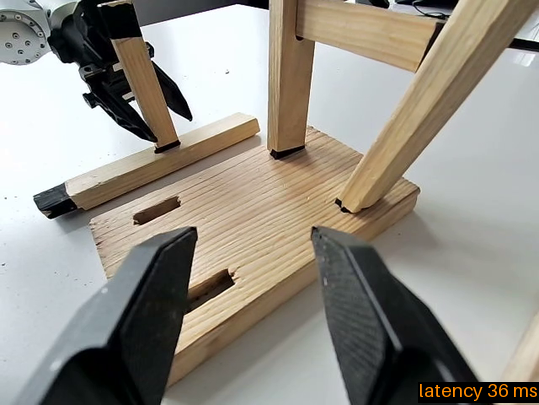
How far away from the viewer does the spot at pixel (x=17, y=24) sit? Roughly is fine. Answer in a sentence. I'd estimate 238 millimetres.
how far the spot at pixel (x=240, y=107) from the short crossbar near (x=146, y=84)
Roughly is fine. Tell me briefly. roughly 149 millimetres
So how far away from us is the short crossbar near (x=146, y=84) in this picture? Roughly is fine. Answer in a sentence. That's 228 millimetres.
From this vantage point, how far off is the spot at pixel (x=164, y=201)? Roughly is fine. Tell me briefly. 209 millimetres from the camera.
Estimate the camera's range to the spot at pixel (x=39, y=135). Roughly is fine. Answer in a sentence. That's 330 millimetres.
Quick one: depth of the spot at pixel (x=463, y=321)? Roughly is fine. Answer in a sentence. That's 159 millimetres.
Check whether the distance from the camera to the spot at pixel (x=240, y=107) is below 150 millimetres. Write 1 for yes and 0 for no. 0
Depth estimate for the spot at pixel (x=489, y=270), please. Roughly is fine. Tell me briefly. Roughly 180 millimetres from the viewpoint.
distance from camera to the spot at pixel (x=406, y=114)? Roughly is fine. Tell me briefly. About 135 millimetres from the camera.
